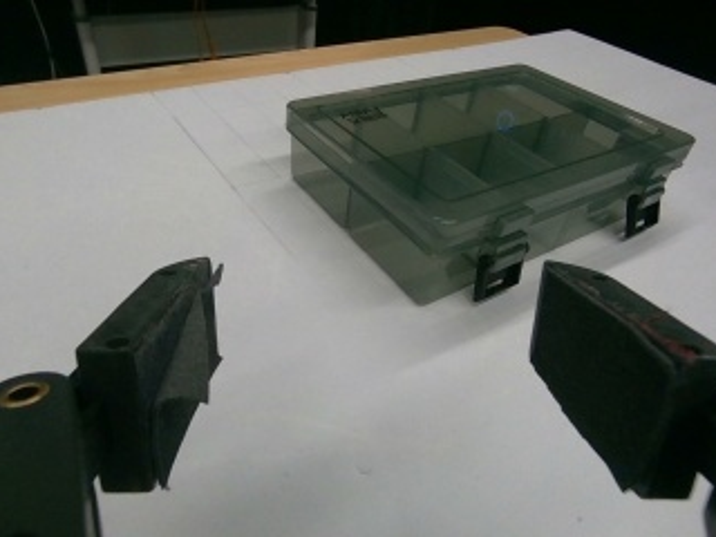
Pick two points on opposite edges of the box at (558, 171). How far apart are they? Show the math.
True span ≈ 20.8 cm
Endpoints: (325, 209), (688, 151)
Span in the image = sqrt((688 - 325)^2 + (209 - 151)^2) = 368 px
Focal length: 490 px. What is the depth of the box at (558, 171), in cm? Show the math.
Depth = focal length * true span / span in the image = 490 * 20.8 / 368 = 27.7 cm
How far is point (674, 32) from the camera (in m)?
0.845
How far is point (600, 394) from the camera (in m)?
0.079
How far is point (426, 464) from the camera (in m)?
0.168
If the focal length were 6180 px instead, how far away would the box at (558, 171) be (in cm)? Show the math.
Depth = focal length * true span / span in the image = 6180 * 20.8 / 368 = 349.3 cm
